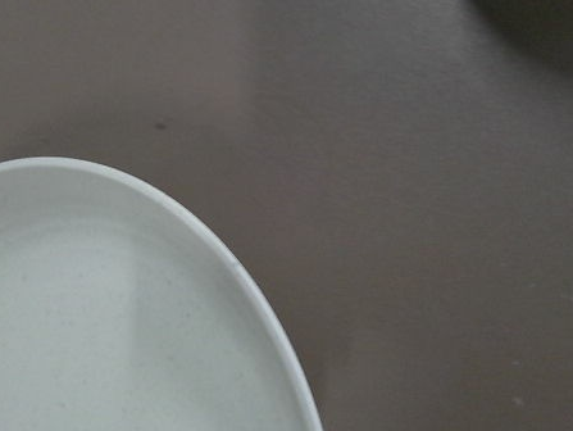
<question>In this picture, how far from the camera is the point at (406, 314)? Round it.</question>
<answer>22 cm</answer>
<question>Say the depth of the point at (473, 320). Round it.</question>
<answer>22 cm</answer>
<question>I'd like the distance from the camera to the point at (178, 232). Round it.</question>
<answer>19 cm</answer>
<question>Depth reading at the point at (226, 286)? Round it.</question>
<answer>19 cm</answer>
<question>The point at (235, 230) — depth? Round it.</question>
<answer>24 cm</answer>
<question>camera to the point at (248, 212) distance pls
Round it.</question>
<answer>24 cm</answer>
